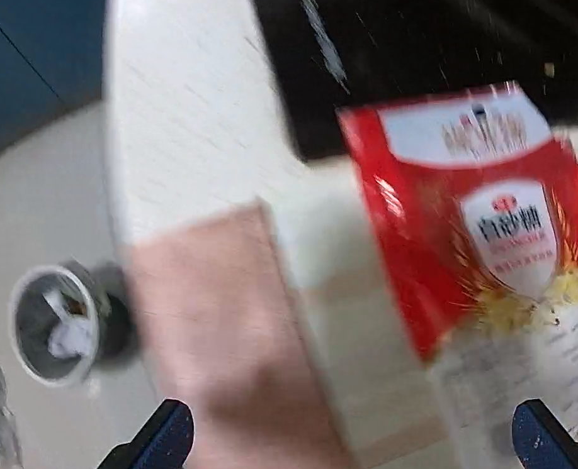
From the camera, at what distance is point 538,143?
200mm

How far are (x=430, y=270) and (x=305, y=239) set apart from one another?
0.07 metres

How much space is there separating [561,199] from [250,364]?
204 millimetres

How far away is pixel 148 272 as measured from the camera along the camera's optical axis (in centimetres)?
19.3

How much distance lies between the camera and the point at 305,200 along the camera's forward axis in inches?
7.86

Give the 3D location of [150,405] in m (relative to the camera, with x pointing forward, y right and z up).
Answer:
(0.894, -0.378, -0.429)

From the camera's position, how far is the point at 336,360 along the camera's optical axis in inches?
7.18

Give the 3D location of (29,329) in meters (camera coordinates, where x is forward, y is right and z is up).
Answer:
(0.720, -0.607, -0.186)

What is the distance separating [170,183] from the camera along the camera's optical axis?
0.20 m

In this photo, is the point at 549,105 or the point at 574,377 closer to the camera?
the point at 574,377

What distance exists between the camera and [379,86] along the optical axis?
0.21 m

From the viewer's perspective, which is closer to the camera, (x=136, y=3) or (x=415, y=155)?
(x=415, y=155)

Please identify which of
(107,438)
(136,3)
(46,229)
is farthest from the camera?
(46,229)

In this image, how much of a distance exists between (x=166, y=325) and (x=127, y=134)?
113mm

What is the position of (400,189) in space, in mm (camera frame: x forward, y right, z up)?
(196, 58, 25)

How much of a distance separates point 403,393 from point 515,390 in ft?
0.22

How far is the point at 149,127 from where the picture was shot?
0.21 m

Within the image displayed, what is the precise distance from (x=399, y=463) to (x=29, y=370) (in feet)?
2.67

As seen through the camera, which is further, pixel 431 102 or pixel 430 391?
pixel 431 102

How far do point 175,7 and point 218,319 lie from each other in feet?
0.70

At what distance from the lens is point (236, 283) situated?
0.625 feet

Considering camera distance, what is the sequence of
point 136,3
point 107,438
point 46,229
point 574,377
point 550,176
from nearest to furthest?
1. point 574,377
2. point 550,176
3. point 136,3
4. point 107,438
5. point 46,229

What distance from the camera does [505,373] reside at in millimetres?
175
